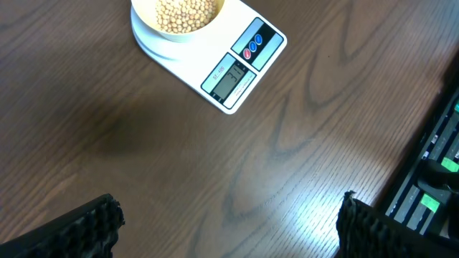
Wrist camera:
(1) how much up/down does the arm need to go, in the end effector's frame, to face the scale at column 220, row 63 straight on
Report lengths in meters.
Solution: 0.009 up
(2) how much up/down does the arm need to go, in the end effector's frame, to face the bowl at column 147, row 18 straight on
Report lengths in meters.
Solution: 0.070 up
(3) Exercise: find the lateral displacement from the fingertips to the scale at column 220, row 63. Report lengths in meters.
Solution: 0.017 to the left
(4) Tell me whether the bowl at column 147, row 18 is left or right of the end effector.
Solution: left
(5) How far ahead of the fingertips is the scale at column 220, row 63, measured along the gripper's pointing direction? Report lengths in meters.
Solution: 0.279
